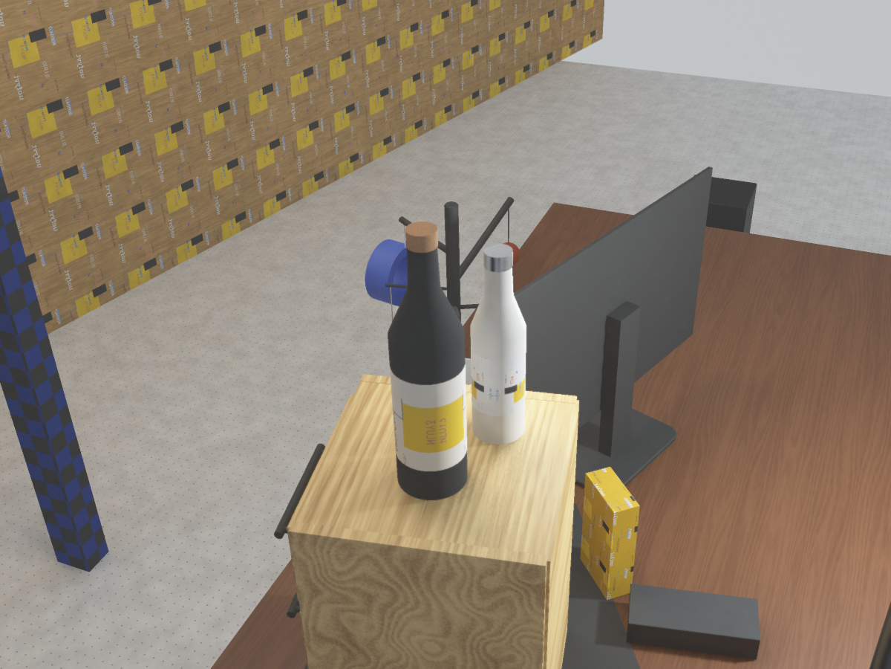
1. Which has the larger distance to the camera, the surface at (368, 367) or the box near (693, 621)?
The surface at (368, 367).
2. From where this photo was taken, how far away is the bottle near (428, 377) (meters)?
Approximately 1.02 m.
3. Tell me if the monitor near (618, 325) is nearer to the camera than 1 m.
No.
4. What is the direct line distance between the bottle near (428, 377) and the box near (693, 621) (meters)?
Approximately 0.64 m.
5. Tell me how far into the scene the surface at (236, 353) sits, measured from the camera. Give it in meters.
Approximately 3.48 m.
